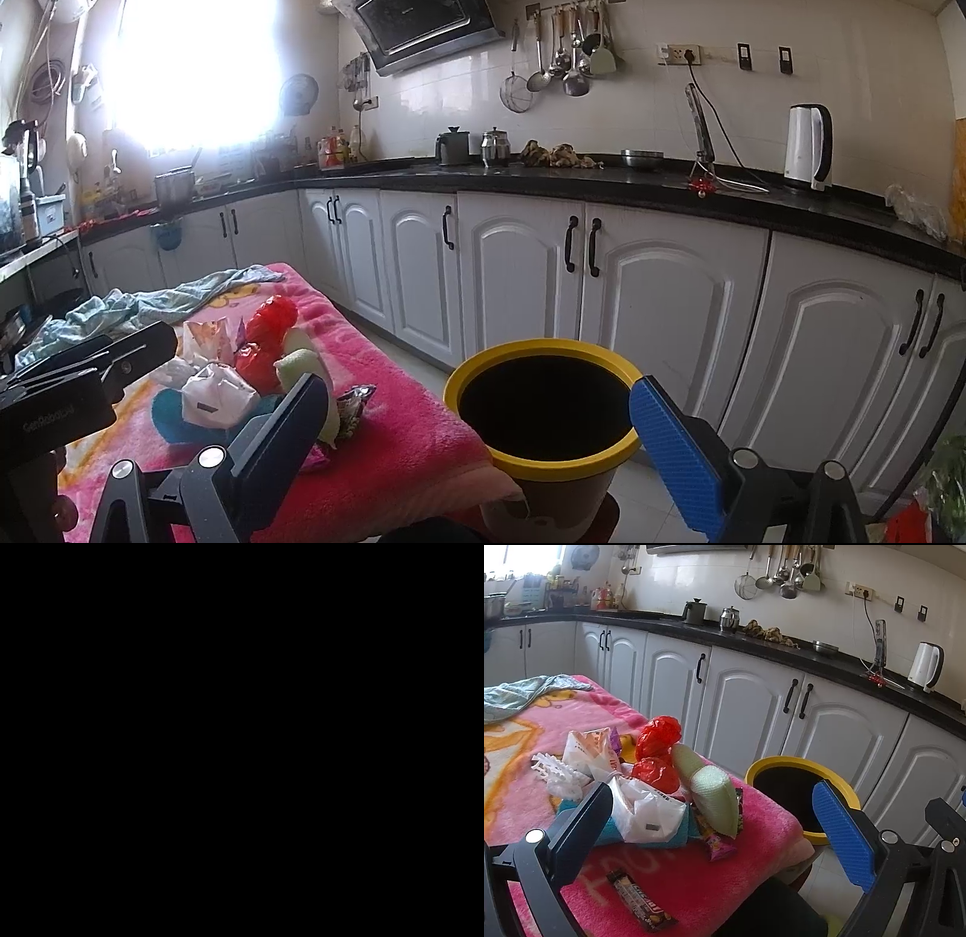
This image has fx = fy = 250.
In this image, pixel [656, 671] is behind pixel [708, 847] by roughly 34.3 inches.
In this image, pixel [689, 675] is behind the candy bar wrapper at [641, 902] by roughly 33.8 inches.
In this image, pixel [657, 585] is behind pixel [683, 733] by roughly 16.0 inches.
In this image, pixel [868, 809] is behind pixel [690, 927] by roughly 24.2 inches.
Pixel [868, 809] and the candy bar wrapper at [641, 902] sit about 34.8 inches from each other.
